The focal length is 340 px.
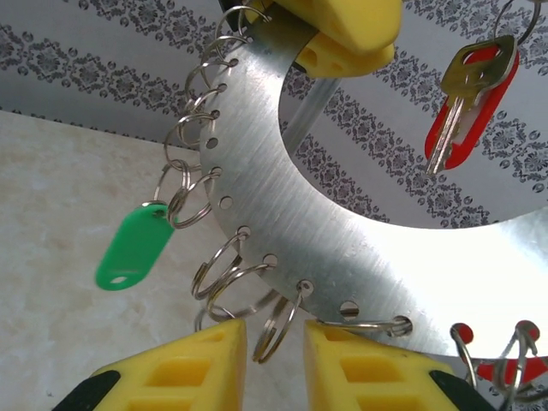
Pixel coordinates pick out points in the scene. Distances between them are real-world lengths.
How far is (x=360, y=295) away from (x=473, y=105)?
0.080 meters

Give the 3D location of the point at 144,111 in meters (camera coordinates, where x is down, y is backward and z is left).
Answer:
(-0.195, -0.670, 0.260)

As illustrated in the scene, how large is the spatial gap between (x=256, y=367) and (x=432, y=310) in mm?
355

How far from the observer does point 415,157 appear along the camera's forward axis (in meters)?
0.655

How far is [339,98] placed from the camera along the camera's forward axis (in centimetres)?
80.6

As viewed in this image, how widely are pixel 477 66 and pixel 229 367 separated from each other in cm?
11.9

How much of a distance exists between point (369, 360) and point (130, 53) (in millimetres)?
659

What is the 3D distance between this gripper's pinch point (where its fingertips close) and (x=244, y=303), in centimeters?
37.4

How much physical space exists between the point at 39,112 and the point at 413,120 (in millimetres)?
691

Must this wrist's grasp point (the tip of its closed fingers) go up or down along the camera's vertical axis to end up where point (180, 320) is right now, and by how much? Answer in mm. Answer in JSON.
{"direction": "down", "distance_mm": 92}

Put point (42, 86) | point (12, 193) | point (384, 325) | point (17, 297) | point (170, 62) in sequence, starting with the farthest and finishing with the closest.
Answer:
point (170, 62), point (42, 86), point (12, 193), point (17, 297), point (384, 325)

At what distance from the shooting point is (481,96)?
0.363 ft

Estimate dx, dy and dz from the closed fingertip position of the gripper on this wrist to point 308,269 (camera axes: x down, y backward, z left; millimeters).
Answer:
(-20, 7, -8)

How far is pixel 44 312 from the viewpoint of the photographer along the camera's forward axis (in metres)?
0.315

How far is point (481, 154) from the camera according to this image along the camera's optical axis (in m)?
0.570

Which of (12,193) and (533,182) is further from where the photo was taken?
(533,182)

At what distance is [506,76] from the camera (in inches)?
4.17

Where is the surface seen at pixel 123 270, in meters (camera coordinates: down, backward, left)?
(0.024, -0.130, 0.059)

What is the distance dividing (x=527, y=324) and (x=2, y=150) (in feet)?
1.851

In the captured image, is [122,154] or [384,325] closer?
[384,325]

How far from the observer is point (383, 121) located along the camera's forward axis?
71.5 centimetres

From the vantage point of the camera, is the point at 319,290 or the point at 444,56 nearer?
the point at 319,290

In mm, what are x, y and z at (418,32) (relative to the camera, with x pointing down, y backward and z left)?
(-355, -673, -291)

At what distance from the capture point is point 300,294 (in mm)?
85

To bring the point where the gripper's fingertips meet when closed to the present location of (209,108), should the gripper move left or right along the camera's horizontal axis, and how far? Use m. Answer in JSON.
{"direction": "left", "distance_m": 0.022}

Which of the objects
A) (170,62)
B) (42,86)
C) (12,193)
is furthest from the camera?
(170,62)

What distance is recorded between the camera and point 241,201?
97 millimetres
